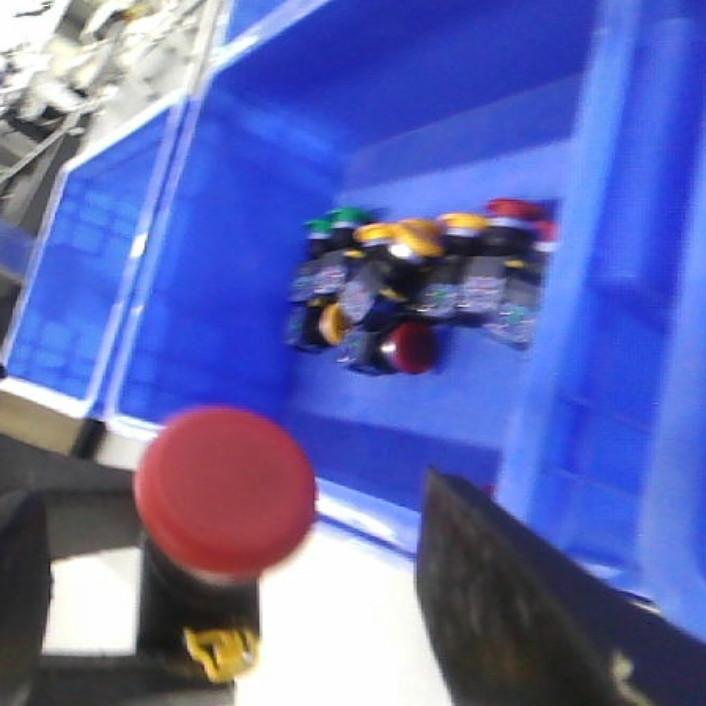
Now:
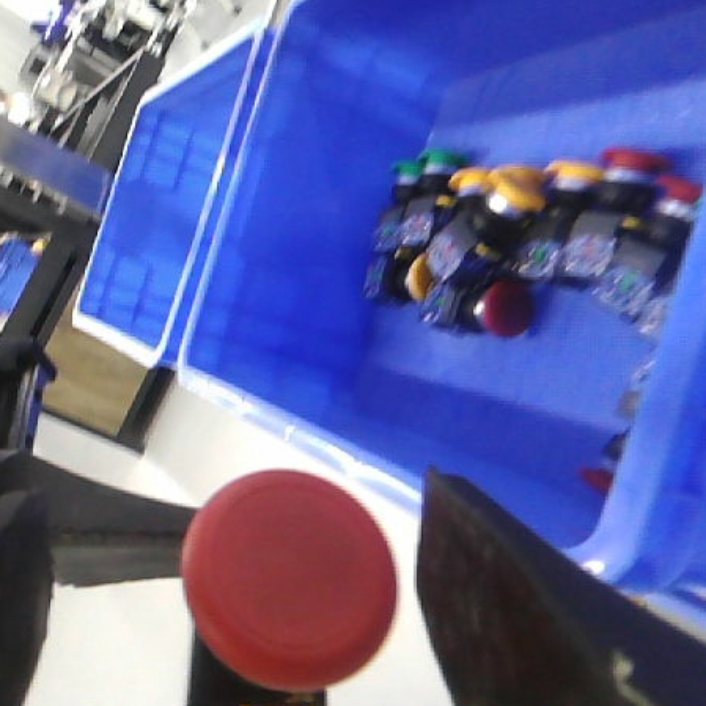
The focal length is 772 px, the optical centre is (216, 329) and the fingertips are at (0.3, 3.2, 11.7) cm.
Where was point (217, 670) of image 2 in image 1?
[161, 595]
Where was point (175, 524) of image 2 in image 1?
[125, 482]
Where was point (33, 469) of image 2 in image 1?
out of view
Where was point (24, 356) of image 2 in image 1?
out of view
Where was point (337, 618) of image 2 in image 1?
[264, 517]
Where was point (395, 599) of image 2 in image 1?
[312, 503]
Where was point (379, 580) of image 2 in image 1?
[301, 488]
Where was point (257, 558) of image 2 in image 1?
[196, 473]
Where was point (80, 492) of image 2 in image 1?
[35, 459]
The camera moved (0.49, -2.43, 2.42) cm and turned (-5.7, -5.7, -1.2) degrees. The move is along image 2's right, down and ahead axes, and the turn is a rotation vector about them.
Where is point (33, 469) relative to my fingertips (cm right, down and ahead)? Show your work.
In image 1: out of view, so can't triangulate
Depth by eye ≈ 18.9 cm
Right of the camera = (x − centre x) × depth ÷ focal length = (33 − 216) × 18.9 ÷ 772 = -4.5 cm
Down from the camera = (y − centre y) × depth ÷ focal length = (469 − 329) × 18.9 ÷ 772 = 3.4 cm
Offset = (right, down, depth) − fingertips = (-4.5, 3.4, 18.9) − (0.3, 3.2, 11.7) = (-4.8, 0.2, 7.2) cm
Would closing now pinch that exact spot? no
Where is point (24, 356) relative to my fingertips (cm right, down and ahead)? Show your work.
In image 1: out of view, so can't triangulate
Depth by eye ≈ 22.7 cm
Right of the camera = (x − centre x) × depth ÷ focal length = (24 − 216) × 22.7 ÷ 772 = -5.6 cm
Down from the camera = (y − centre y) × depth ÷ focal length = (356 − 329) × 22.7 ÷ 772 = 0.8 cm
Offset = (right, down, depth) − fingertips = (-5.6, 0.8, 22.7) − (0.3, 3.2, 11.7) = (-5.9, -2.4, 11.0) cm
Would closing now pinch that exact spot? no
